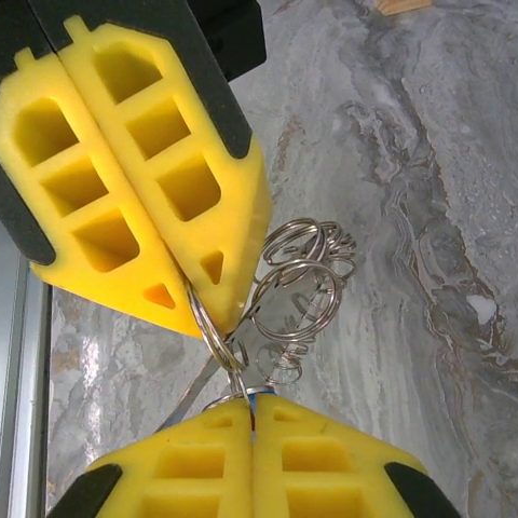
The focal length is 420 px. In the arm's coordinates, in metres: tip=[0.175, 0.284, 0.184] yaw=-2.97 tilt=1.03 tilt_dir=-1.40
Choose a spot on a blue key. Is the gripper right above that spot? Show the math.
Blue key: pixel (254, 400)
Spot straight below the gripper: (252, 491)
Offset right in the picture ≈ 0.000 m
Offset up in the picture ≈ 0.002 m
Picture right, in the arm's axes = (cos(yaw), sin(yaw)) = (cos(-2.97), sin(-2.97)) = (-0.985, -0.171)
Picture up, in the arm's axes = (-sin(yaw), cos(yaw)) = (0.171, -0.985)
Move = offset right × picture right + offset up × picture up = 0.000 × (-0.985, -0.171) + 0.002 × (0.171, -0.985) = (0.000, -0.002) m
Goal = tip + move = (0.175, 0.284) + (0.000, -0.002) = (0.175, 0.282) m
Length of the move = √(0.000² + (-0.002)²) = 0.002 m
Lined up (within 0.02 m)? 0.002 < 0.02, so yes
